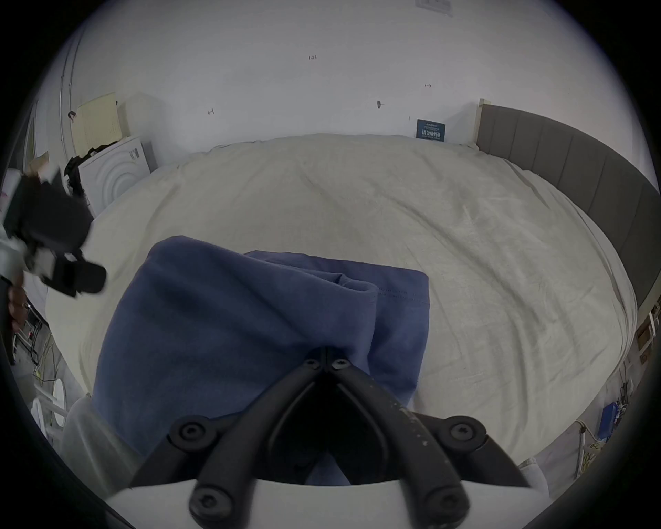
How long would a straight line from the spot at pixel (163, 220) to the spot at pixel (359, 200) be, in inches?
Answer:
13.5 inches
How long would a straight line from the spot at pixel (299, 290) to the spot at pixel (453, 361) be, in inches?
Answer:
4.6 inches
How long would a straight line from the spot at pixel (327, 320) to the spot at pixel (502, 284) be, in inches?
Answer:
7.1 inches
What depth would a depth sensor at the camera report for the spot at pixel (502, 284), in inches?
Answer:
5.8 inches
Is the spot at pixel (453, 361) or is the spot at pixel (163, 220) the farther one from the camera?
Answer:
the spot at pixel (163, 220)
